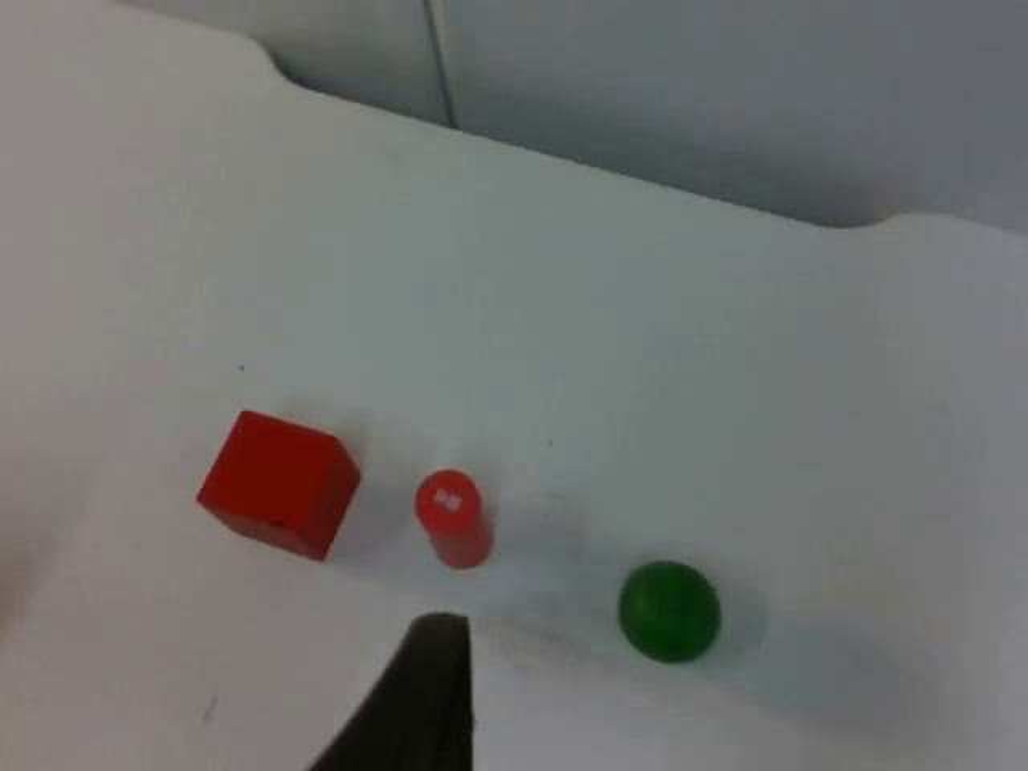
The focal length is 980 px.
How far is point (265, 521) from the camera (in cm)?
43.4
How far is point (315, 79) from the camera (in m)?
0.648
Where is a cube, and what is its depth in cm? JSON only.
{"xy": [283, 481], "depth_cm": 44.0}
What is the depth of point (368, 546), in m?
0.475
